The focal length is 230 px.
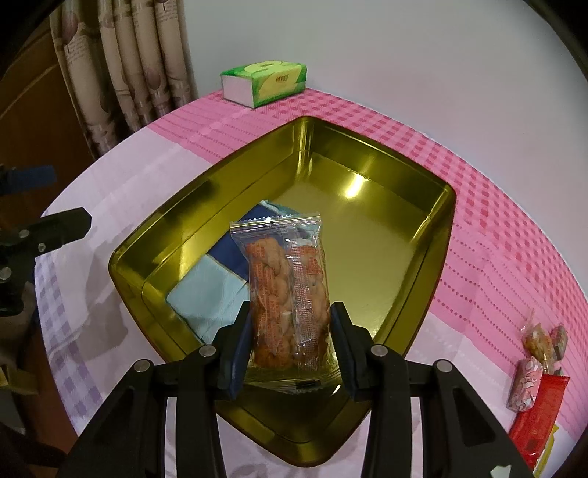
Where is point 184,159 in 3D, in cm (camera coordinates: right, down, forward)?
(-13.3, -11.1, 24.2)

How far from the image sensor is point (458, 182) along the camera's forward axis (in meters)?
0.243

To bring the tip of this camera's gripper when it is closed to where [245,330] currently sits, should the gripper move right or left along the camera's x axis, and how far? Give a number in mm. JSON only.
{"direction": "left", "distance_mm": 21}

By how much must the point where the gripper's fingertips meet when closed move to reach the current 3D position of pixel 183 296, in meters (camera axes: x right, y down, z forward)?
(-0.073, -0.006, 0.005)

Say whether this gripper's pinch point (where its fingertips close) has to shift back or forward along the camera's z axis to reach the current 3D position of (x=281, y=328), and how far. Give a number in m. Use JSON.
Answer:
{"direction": "back", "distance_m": 0.029}

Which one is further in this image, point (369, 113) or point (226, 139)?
point (369, 113)

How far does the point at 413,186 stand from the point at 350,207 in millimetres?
68

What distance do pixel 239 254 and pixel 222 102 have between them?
34.4 centimetres

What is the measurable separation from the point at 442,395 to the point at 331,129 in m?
0.227

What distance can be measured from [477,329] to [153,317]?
0.854 ft

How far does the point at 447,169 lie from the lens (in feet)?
0.839

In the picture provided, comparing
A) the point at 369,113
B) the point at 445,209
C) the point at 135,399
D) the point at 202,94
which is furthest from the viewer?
the point at 202,94

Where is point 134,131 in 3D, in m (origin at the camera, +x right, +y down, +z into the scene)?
(-0.530, -0.396, 0.546)

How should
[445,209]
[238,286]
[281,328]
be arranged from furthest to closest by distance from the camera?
1. [445,209]
2. [238,286]
3. [281,328]

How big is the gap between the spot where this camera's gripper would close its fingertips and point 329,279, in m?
0.046

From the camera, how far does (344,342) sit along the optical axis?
0.084m

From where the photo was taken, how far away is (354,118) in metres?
0.310

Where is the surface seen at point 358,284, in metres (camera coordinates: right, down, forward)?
(0.049, 0.026, 0.163)

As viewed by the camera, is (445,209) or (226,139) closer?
(445,209)

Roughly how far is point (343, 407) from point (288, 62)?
486mm

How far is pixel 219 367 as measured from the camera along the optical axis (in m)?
0.070

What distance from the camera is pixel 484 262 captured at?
0.574ft

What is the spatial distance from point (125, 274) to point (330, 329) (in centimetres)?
13.7

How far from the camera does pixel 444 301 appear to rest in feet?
0.512

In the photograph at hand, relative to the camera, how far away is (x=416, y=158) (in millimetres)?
260

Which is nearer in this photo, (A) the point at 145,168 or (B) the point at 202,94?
(A) the point at 145,168

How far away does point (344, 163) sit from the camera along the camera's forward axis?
0.225 m
